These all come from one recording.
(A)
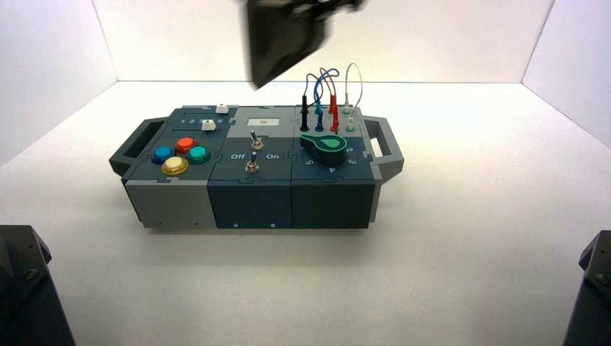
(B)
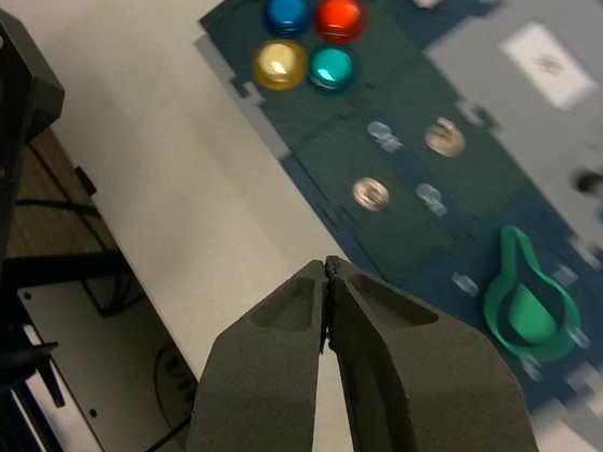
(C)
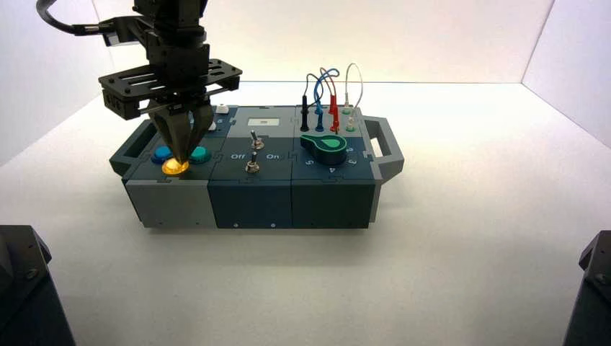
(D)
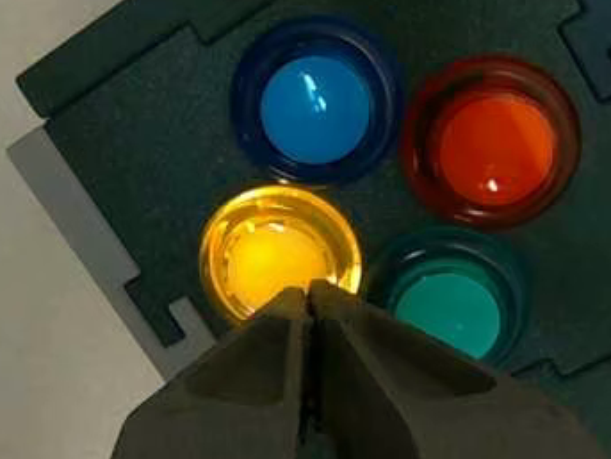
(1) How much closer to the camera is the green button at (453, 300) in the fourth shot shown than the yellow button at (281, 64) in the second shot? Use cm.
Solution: 13.7 centimeters
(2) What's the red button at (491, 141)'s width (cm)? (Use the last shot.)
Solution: 3.3 centimeters
